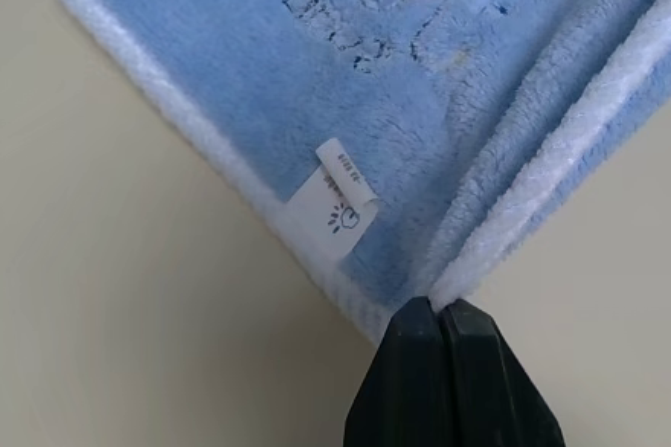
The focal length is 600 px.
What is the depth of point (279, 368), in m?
0.168
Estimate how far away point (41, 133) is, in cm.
18.0
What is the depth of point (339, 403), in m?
0.166
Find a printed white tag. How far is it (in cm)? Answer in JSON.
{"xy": [322, 211], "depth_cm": 15.4}
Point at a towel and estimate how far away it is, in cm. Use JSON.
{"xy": [403, 63], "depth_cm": 15.4}
